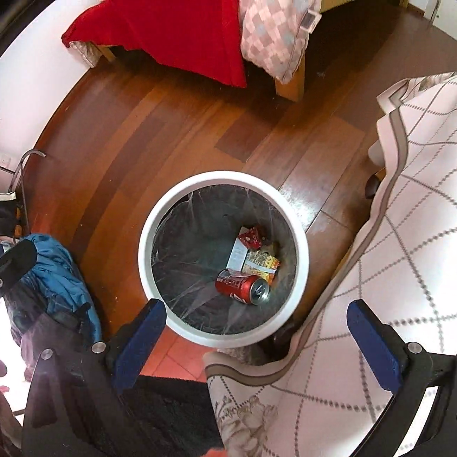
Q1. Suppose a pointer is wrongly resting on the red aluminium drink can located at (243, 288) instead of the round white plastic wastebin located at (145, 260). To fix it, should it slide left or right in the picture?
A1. Left

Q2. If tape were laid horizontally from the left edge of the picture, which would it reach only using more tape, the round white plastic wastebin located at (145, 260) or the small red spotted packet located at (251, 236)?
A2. The small red spotted packet

